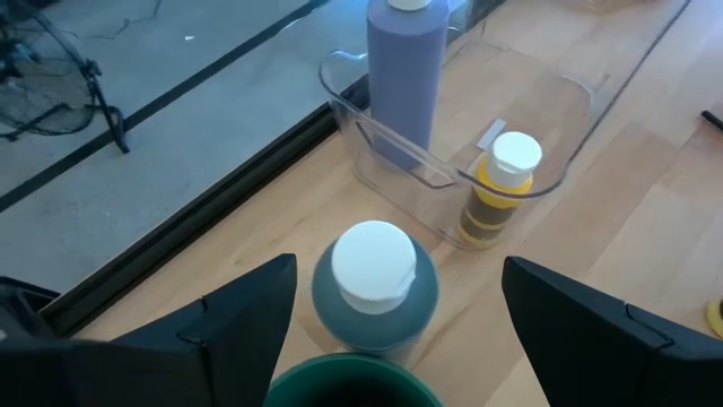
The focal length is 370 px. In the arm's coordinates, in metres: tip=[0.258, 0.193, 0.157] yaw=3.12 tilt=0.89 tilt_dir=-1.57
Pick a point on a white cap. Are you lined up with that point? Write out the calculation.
White cap: pixel (373, 252)
Spot straight below the gripper: (397, 278)
Offset right in the picture ~ -0.007 m
Offset up in the picture ~ 0.009 m
Picture right, in the arm's axes = (cos(yaw), sin(yaw)) = (cos(3.12), sin(3.12)) = (-1.000, 0.022)
Picture up, in the arm's axes = (-sin(yaw), cos(yaw)) = (-0.022, -1.000)
Move = offset right * picture right + offset up * picture up = -0.007 * (-1.000, 0.022) + 0.009 * (-0.022, -1.000) = (0.007, -0.009) m
Target = tip + move = (0.258, 0.193) + (0.007, -0.009) = (0.265, 0.184) m
Length of the move = sqrt(0.007**2 + (-0.009)**2) = 0.011 m
Lined up (within 0.02 m)? 0.011 < 0.02, so yes
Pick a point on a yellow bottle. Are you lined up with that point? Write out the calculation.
Yellow bottle: pixel (511, 159)
Spot straight below the gripper: (397, 278)
Offset right in the picture ~ 0.071 m
Offset up in the picture ~ 0.089 m
Picture right, in the arm's axes = (cos(yaw), sin(yaw)) = (cos(3.12), sin(3.12)) = (-1.000, 0.022)
Picture up, in the arm's axes = (-sin(yaw), cos(yaw)) = (-0.022, -1.000)
Move = offset right * picture right + offset up * picture up = 0.071 * (-1.000, 0.022) + 0.089 * (-0.022, -1.000) = (-0.073, -0.087) m
Target = tip + move = (0.258, 0.193) + (-0.073, -0.087) = (0.185, 0.106) m
Length of the move = sqrt((-0.073)**2 + (-0.087)**2) = 0.114 m
Lined up (within 0.02 m)? 0.114 >= 0.02, so no
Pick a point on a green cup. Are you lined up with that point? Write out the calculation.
Green cup: pixel (340, 379)
Spot straight below the gripper: (397, 278)
Offset right in the picture ~ -0.023 m
Offset up in the picture ~ -0.022 m
Picture right, in the arm's axes = (cos(yaw), sin(yaw)) = (cos(3.12), sin(3.12)) = (-1.000, 0.022)
Picture up, in the arm's axes = (-sin(yaw), cos(yaw)) = (-0.022, -1.000)
Move = offset right * picture right + offset up * picture up = -0.023 * (-1.000, 0.022) + (-0.022) * (-0.022, -1.000) = (0.023, 0.021) m
Target = tip + move = (0.258, 0.193) + (0.023, 0.021) = (0.281, 0.214) m
Length of the move = sqrt(0.023**2 + 0.021**2) = 0.031 m
Lined up (within 0.02 m)? 0.031 >= 0.02, so no
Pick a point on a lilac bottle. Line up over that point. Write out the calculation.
Lilac bottle: pixel (408, 23)
Spot straight below the gripper: (397, 278)
Offset right in the picture ~ 0.015 m
Offset up in the picture ~ 0.157 m
Picture right, in the arm's axes = (cos(yaw), sin(yaw)) = (cos(3.12), sin(3.12)) = (-1.000, 0.022)
Picture up, in the arm's axes = (-sin(yaw), cos(yaw)) = (-0.022, -1.000)
Move = offset right * picture right + offset up * picture up = 0.015 * (-1.000, 0.022) + 0.157 * (-0.022, -1.000) = (-0.018, -0.157) m
Target = tip + move = (0.258, 0.193) + (-0.018, -0.157) = (0.240, 0.036) m
Length of the move = sqrt((-0.018)**2 + (-0.157)**2) = 0.158 m
Lined up to begin with (within 0.02 m)? 0.158 >= 0.02, so no
